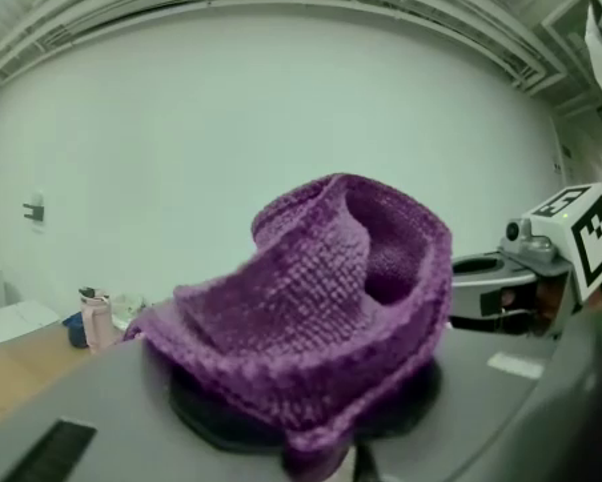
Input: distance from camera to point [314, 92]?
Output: 87.7 cm.
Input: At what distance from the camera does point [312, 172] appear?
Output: 90.4 cm.
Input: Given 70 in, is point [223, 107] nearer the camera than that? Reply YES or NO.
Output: YES.
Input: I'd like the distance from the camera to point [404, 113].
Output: 93.4 cm.
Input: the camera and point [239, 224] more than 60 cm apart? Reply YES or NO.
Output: YES.
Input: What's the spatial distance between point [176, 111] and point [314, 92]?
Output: 75.8 cm.
